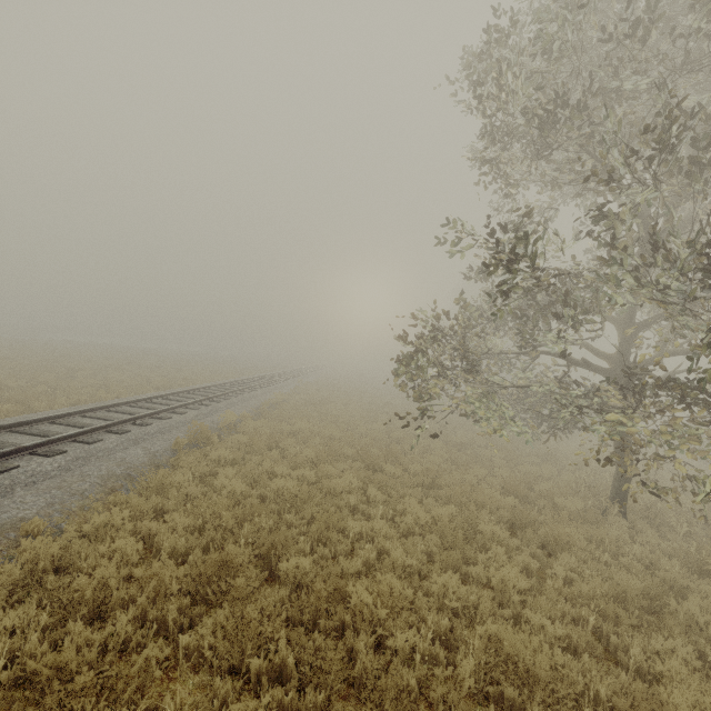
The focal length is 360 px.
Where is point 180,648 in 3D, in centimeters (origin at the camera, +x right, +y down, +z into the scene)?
(-194, 325, 395)

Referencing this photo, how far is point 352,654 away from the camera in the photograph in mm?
4387

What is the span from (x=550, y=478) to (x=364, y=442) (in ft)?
23.1

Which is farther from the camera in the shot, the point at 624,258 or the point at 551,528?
the point at 551,528

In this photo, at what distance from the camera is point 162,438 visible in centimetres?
1040

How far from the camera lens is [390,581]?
5285 millimetres

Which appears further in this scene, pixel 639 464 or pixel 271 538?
pixel 639 464

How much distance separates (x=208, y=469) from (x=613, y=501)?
11162mm

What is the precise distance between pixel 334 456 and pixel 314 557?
532cm

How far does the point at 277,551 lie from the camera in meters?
5.68

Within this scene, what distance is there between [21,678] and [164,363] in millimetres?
31439

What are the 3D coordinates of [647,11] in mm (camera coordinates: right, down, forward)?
(4662, -5497, 5684)

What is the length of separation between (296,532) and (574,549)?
18.8 feet

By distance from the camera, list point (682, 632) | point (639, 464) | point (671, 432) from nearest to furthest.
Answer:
point (682, 632), point (671, 432), point (639, 464)

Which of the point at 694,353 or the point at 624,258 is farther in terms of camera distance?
the point at 624,258

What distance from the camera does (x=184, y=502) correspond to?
24.7ft

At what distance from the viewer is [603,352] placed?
1118 centimetres

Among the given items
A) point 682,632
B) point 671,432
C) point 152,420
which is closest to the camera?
point 682,632

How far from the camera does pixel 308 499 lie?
27.1 feet

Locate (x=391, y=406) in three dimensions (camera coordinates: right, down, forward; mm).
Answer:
(2583, 3617, 25438)

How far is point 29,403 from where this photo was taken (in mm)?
12367

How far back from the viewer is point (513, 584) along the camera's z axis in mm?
5957
